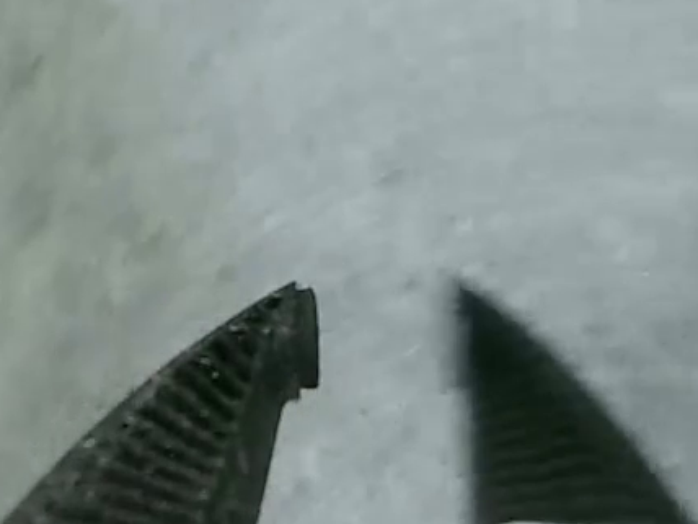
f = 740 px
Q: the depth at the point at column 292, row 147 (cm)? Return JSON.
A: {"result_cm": 26.2}
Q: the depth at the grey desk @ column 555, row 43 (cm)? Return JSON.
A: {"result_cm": 26.8}
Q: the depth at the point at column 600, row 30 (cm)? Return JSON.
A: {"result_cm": 26.9}
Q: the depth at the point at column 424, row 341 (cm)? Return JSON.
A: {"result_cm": 27.1}
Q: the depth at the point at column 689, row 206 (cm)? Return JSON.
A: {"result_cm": 27.6}
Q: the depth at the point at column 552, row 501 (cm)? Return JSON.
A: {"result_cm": 8.9}
